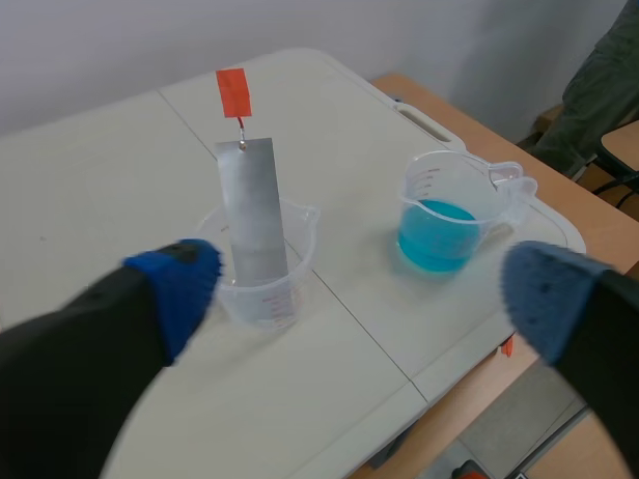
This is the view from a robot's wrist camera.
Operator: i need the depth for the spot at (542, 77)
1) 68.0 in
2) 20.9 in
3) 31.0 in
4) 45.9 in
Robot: 1)
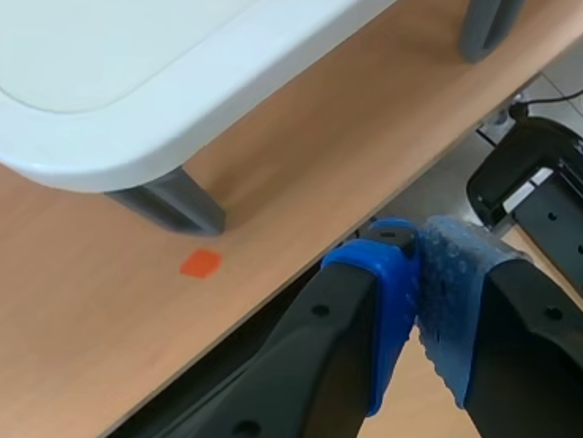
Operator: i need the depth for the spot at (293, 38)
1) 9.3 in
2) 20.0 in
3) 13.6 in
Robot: 1)
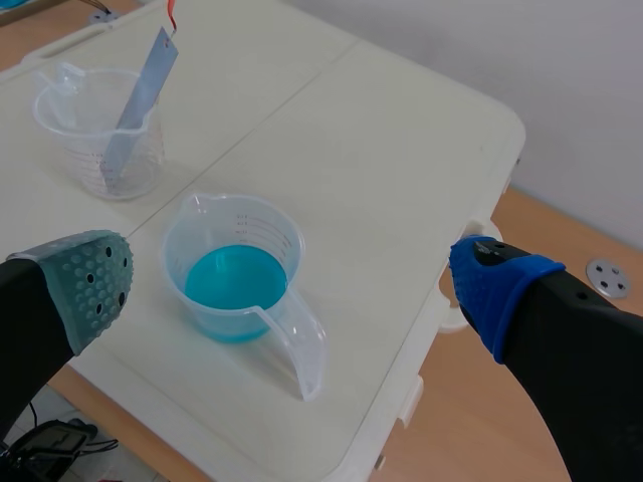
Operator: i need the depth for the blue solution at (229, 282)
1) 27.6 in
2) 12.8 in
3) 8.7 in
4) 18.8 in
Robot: 2)
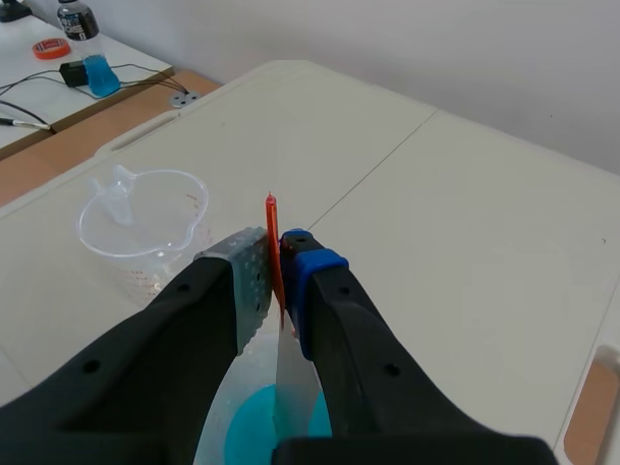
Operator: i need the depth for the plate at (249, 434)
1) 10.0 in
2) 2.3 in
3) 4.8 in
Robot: 1)
